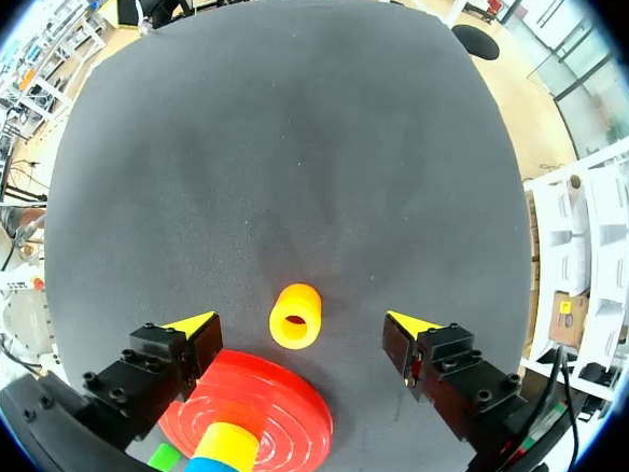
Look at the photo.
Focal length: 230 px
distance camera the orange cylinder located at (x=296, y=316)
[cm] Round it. 12 cm
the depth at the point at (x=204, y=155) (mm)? 171 mm
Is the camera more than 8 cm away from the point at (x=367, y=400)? yes
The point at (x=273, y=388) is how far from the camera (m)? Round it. 0.13 m
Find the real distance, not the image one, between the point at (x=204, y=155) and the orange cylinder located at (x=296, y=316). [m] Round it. 0.15 m
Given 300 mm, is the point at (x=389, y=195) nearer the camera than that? yes
